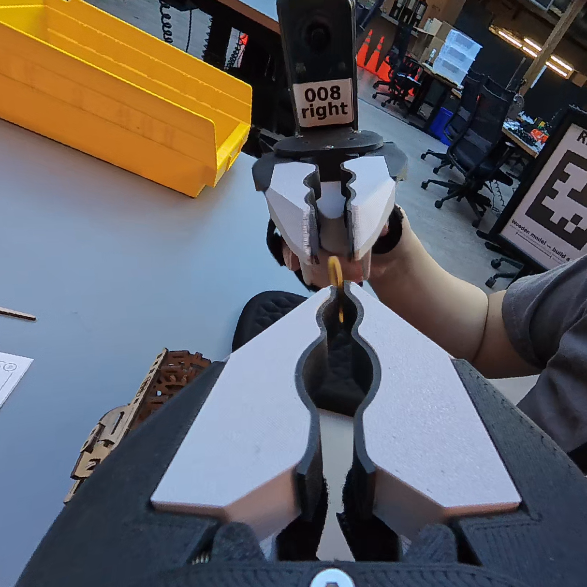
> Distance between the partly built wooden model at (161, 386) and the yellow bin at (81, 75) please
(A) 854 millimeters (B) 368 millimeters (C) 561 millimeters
B
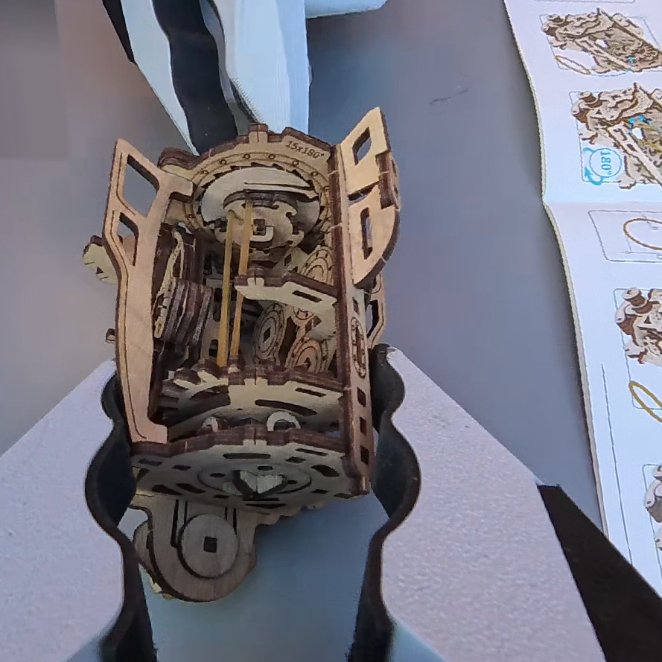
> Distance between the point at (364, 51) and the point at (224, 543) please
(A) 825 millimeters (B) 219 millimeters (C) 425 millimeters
B
